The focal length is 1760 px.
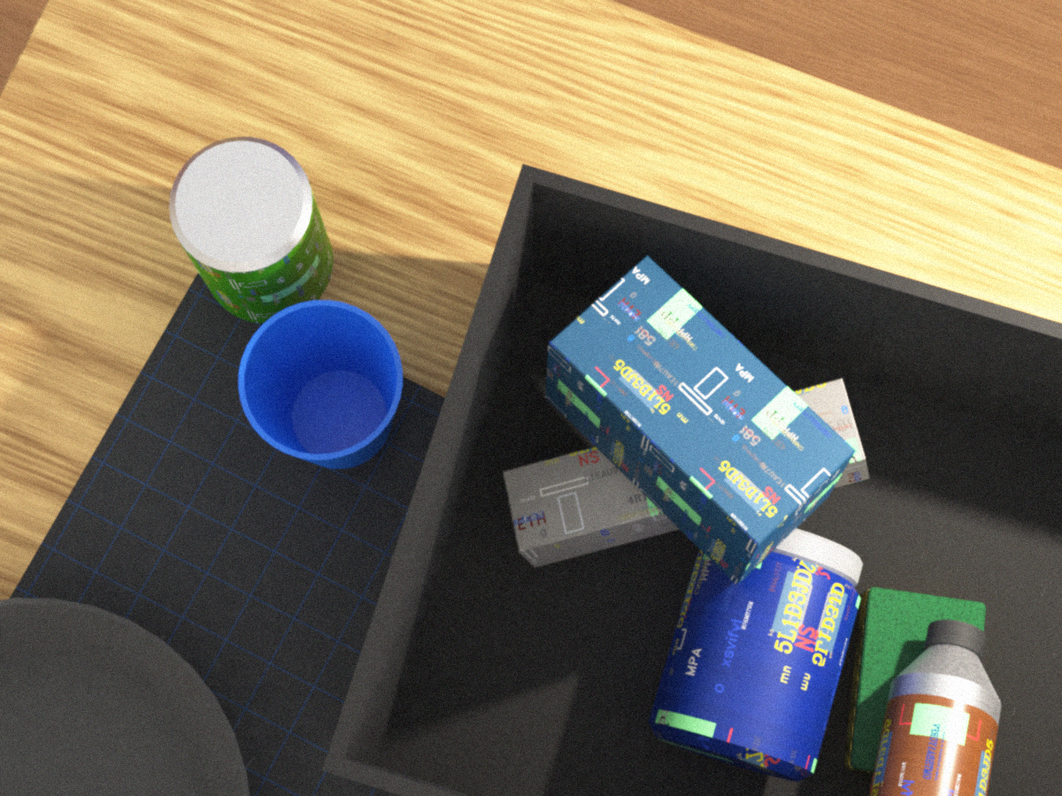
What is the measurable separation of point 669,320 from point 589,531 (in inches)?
4.98

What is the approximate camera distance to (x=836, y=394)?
0.90 m

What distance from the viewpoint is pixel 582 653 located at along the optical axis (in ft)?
3.15

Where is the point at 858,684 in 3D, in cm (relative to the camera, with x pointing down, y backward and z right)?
(15.3, -93.7, 17.5)

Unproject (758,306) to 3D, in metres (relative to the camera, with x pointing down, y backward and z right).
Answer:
(-0.048, -0.923, 0.120)

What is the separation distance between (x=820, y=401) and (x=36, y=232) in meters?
0.46

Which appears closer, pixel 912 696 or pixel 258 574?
pixel 912 696

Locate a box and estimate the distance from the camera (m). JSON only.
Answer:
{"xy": [693, 419], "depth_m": 0.828}

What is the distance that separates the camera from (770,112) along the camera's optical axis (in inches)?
40.74

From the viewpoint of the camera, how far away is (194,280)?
3.317 feet

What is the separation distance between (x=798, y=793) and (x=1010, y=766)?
4.55 inches

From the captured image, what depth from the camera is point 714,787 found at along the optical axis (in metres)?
0.95

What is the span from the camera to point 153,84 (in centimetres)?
103.8

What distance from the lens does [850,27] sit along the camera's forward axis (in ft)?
5.97

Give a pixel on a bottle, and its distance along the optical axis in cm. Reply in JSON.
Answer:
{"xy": [940, 719], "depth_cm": 87.2}

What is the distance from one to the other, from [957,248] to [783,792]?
0.33 meters

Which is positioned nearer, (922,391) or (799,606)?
(799,606)

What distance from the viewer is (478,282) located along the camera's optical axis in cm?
101.2
